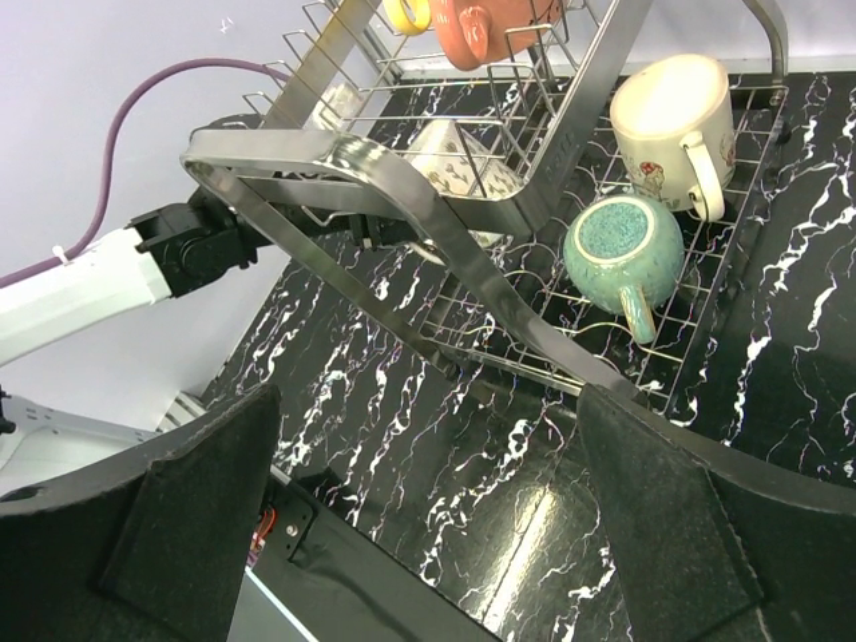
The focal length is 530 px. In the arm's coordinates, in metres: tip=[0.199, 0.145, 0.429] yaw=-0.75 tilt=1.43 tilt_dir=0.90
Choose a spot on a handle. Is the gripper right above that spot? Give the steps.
Handle: at (709, 201)
Going straight down, the gripper lands at: (657, 557)
Offset right in the picture ≈ 0.120 m
Offset up in the picture ≈ 0.273 m
Picture right, in the arm's axes = (cos(yaw), sin(yaw)) = (cos(-0.75), sin(-0.75)) = (0.732, -0.682)
Picture up, in the arm's axes = (-sin(yaw), cos(yaw)) = (0.682, 0.732)
Move = offset right · picture right + offset up · picture up = 0.120 · (0.732, -0.682) + 0.273 · (0.682, 0.732) = (0.274, 0.118) m
New position = tip + move = (0.199, 0.145) + (0.274, 0.118) = (0.473, 0.263) m
Distance to move = √(0.274² + 0.118²) = 0.298 m
Lined up (within 0.02 m)? 0.298 ≥ 0.02, so no
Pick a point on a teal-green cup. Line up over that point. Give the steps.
Teal-green cup: at (622, 250)
Going straight down, the gripper lands at: (657, 557)
Offset right in the picture ≈ 0.040 m (measured in the arm's xy plane; from this camera angle, the point appears left of the landing spot)
Offset up in the picture ≈ 0.233 m
Picture right, in the arm's axes = (cos(yaw), sin(yaw)) = (cos(-0.75), sin(-0.75)) = (0.732, -0.682)
Picture up, in the arm's axes = (-sin(yaw), cos(yaw)) = (0.682, 0.732)
Move = offset right · picture right + offset up · picture up = 0.040 · (0.732, -0.682) + 0.233 · (0.682, 0.732) = (0.188, 0.143) m
New position = tip + move = (0.199, 0.145) + (0.188, 0.143) = (0.387, 0.288) m
Distance to move = √(0.188² + 0.143²) = 0.236 m
Lined up before moving (within 0.02 m)? 0.236 ≥ 0.02, so no
